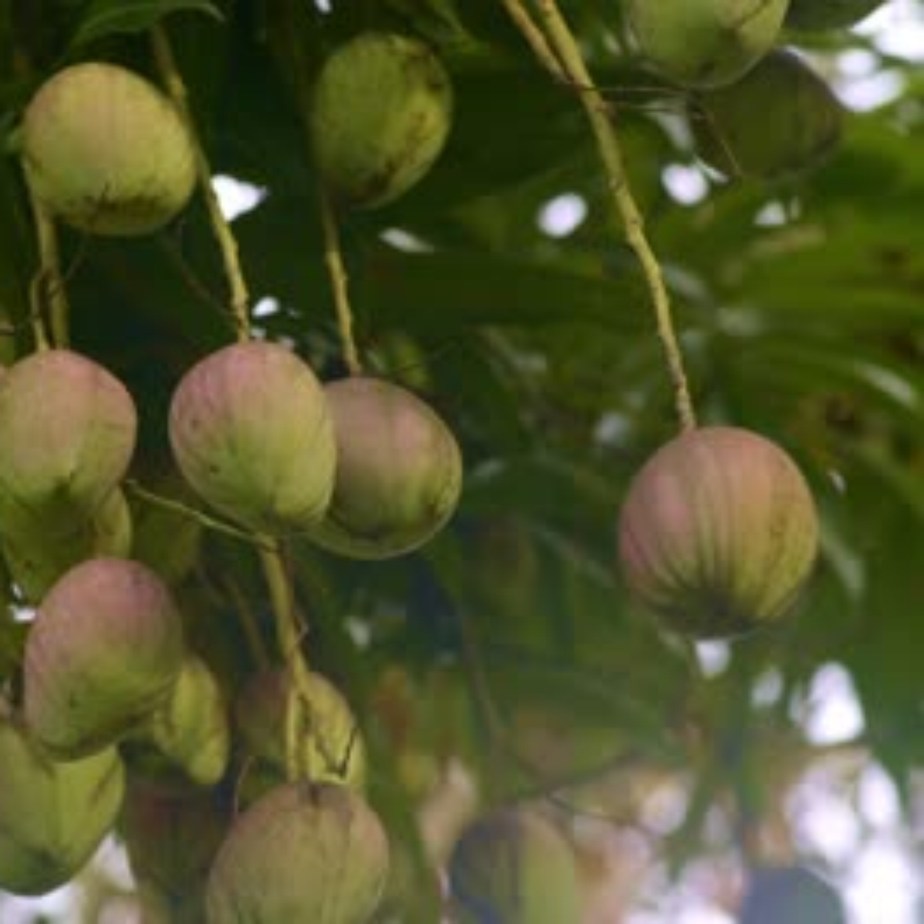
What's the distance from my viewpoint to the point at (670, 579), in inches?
65 inches
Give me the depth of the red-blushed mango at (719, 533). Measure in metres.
1.63 metres
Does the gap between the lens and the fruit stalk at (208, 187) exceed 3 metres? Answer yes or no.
No
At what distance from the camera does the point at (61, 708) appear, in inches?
65 inches
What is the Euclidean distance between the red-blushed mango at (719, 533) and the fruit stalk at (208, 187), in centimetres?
28 centimetres
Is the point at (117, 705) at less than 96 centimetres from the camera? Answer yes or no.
No
